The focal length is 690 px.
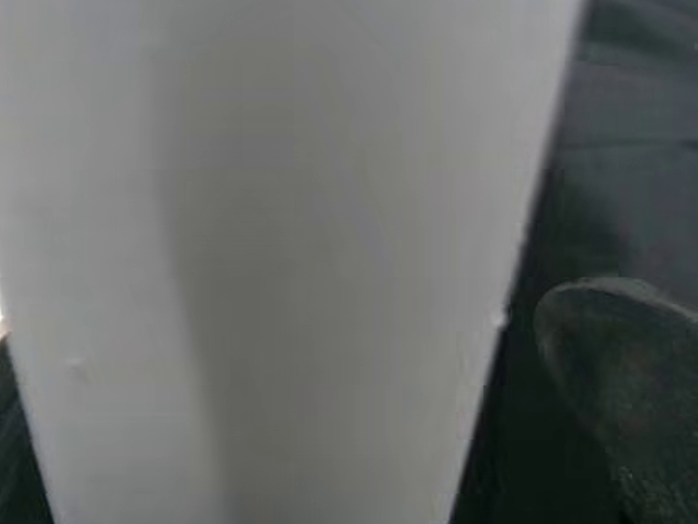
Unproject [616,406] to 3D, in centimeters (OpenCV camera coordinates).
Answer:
(3.0, 1.6, 8.1)

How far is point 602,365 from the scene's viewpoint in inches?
3.33

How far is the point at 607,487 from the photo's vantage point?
8.5 centimetres

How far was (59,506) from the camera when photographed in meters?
0.064

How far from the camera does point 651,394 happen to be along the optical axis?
0.076m

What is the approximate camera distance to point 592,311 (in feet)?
0.296

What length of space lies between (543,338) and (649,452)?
0.085 ft

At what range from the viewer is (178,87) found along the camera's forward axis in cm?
4.3

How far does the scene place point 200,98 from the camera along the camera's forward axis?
0.043 meters

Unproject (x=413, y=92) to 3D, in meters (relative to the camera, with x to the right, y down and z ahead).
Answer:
(0.004, -0.011, 0.046)

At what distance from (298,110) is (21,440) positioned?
0.136 ft

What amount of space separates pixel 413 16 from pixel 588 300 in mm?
59

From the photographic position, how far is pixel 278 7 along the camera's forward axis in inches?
1.63

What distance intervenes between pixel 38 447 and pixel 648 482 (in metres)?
0.063

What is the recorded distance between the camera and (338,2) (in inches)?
1.65

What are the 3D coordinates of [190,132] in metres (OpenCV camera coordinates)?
(-0.011, -0.009, 0.044)
